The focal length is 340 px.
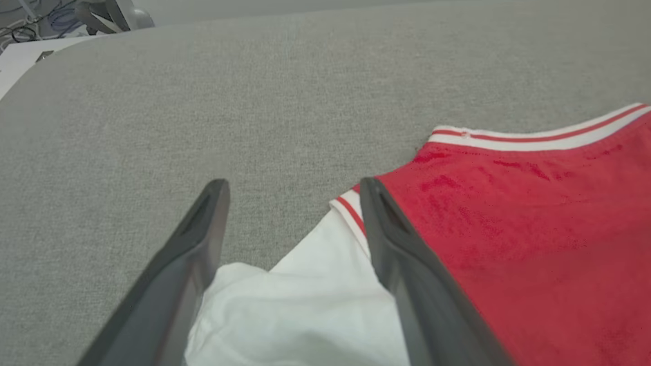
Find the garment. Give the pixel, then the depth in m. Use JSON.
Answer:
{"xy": [531, 239], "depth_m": 0.196}

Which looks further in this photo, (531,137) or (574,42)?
(574,42)

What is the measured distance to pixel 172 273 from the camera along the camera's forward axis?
0.228 feet

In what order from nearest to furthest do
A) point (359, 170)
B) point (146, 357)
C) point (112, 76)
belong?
point (146, 357)
point (359, 170)
point (112, 76)

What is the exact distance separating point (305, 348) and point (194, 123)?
17.7 centimetres

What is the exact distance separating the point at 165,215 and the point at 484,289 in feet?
0.612

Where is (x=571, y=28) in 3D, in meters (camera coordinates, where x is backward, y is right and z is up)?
(-0.314, 0.218, 0.138)

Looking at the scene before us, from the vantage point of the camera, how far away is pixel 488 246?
0.638 ft

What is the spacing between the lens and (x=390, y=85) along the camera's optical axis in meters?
0.266

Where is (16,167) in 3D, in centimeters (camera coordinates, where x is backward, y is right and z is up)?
(-23.5, -24.7, 1.2)

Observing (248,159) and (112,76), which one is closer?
(248,159)

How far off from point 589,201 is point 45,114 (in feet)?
1.352

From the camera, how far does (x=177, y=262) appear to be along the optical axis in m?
0.072

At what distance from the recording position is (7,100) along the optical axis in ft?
0.964

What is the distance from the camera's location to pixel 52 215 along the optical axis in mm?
209

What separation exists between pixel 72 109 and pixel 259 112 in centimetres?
17.3

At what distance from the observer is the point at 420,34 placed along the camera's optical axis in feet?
1.010

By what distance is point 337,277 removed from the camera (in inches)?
7.23
